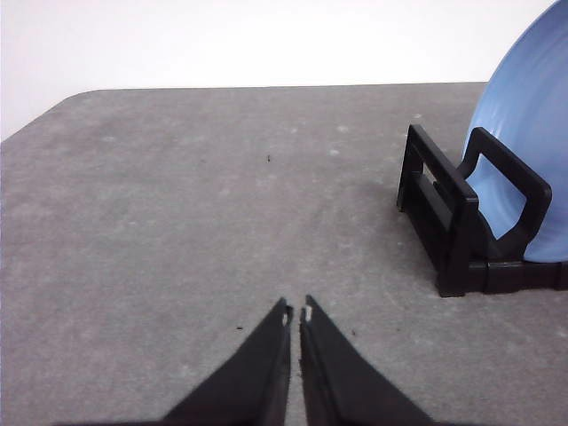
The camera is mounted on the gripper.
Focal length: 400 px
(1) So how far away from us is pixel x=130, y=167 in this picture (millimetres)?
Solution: 452
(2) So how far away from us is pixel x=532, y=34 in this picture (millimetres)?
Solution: 326
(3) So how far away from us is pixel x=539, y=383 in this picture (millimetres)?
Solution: 221
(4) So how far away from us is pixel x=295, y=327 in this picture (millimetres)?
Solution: 106
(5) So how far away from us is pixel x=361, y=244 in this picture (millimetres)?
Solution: 328
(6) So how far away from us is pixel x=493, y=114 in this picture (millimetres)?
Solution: 354
